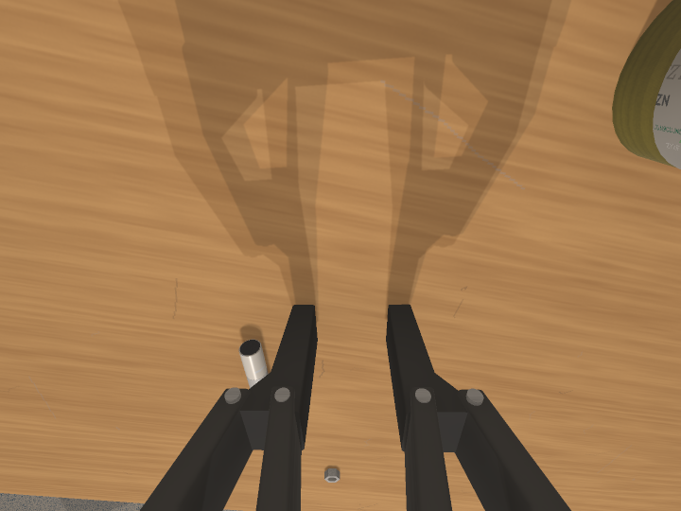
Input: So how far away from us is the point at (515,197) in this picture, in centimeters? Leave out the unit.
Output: 11
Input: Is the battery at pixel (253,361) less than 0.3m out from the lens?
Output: Yes.
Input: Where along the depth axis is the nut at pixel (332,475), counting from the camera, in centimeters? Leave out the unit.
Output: 22
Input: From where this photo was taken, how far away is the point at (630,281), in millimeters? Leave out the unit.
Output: 133
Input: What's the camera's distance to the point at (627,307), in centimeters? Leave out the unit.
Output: 14
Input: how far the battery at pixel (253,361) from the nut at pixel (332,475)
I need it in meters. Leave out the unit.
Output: 0.13
